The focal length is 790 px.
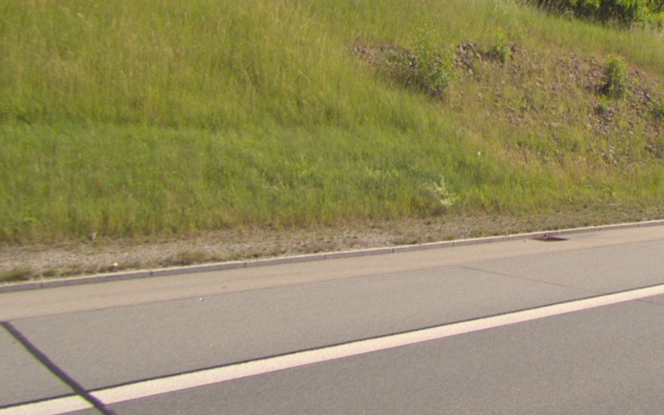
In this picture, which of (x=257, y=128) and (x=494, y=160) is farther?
(x=494, y=160)

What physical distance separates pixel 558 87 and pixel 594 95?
1245 millimetres

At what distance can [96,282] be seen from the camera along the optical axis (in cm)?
899

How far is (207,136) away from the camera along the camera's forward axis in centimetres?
1336

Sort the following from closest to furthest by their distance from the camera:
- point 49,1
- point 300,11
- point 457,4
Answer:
point 49,1, point 300,11, point 457,4

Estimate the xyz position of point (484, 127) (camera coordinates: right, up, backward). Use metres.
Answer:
(3.40, 1.70, -17.30)

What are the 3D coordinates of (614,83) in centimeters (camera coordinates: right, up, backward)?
(849, 357, -2280)

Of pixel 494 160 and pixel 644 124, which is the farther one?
pixel 644 124

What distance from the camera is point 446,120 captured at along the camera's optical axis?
16.4 meters

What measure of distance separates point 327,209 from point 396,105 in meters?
4.92

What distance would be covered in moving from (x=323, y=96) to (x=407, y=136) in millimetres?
1827

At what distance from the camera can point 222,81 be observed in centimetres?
1544

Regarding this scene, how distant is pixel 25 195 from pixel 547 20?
71.7 ft

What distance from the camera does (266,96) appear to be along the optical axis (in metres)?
15.4

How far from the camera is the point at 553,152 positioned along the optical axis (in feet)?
55.9

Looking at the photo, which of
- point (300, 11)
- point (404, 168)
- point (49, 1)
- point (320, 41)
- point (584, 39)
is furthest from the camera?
point (584, 39)

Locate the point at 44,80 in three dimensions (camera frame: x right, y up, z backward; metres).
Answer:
(-4.44, 1.95, -13.21)

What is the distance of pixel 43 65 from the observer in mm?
13354

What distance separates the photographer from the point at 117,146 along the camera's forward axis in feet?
40.6

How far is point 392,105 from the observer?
16346 millimetres

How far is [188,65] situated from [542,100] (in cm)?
1003

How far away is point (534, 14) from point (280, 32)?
1250cm

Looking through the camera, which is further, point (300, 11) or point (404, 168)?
point (300, 11)
